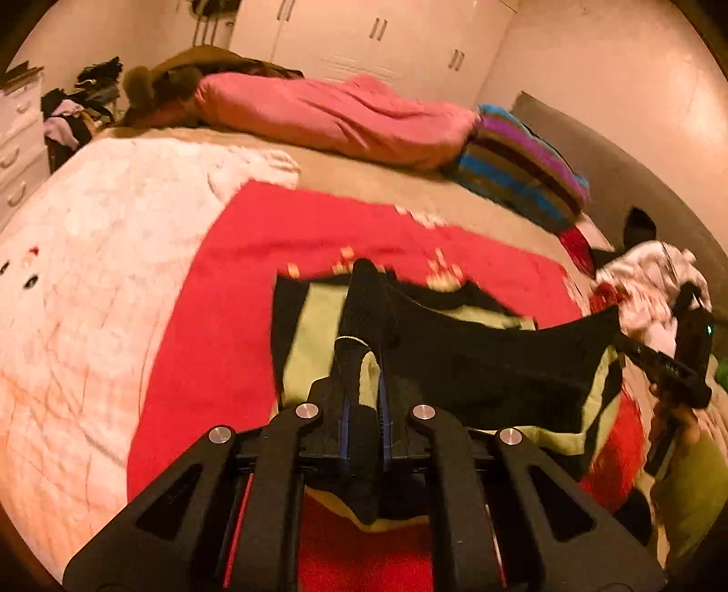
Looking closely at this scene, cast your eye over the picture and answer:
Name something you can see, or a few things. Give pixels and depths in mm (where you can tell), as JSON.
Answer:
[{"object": "red blanket", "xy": [255, 283], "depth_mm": 323}, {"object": "white dresser", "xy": [17, 132]}, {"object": "white quilt", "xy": [91, 273]}, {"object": "pink duvet", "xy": [336, 119], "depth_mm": 668}, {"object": "striped pillow", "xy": [519, 168], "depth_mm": 827}]

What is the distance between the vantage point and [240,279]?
1.041 feet

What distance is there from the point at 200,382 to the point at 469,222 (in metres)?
0.70

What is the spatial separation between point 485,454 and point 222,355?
0.845 feet

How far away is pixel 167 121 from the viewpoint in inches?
23.29

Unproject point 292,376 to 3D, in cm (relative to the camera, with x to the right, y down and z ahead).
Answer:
(-6.3, 7.7, 23.4)

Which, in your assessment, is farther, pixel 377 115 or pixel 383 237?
pixel 377 115

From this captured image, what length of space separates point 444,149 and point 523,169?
0.33 m

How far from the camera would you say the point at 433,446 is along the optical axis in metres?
0.06

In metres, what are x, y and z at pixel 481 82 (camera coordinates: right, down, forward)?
(1.177, -2.082, 2.062)

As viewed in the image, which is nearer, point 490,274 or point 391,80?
point 490,274

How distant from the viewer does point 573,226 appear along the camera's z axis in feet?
3.05

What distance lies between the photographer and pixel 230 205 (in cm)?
39.5

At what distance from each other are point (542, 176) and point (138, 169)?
1.24 metres

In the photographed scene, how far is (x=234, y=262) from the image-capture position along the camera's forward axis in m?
0.33

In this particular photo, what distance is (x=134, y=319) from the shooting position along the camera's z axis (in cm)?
23.8

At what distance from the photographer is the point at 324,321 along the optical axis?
0.30 m

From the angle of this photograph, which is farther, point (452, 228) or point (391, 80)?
point (391, 80)
